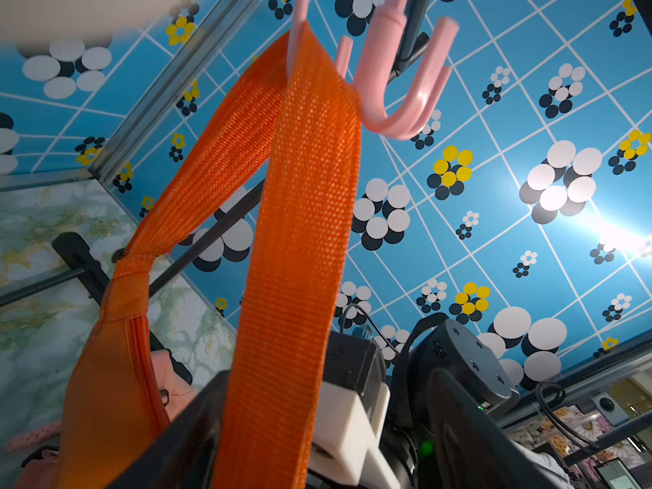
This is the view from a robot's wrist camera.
Between the spot at pixel 256,241 and the spot at pixel 477,181, the one lying at greater depth is the spot at pixel 477,181.
Of the spot at pixel 518,188 and the spot at pixel 38,372, the one sitting further away is the spot at pixel 518,188.
In this image, the spot at pixel 585,225 is behind the spot at pixel 548,23 by roughly 9 cm.
Seen from the camera, the spot at pixel 422,195 lies at a depth of 56 cm.
As the crow flies, the spot at pixel 256,241 to the spot at pixel 518,188 is 60 cm.
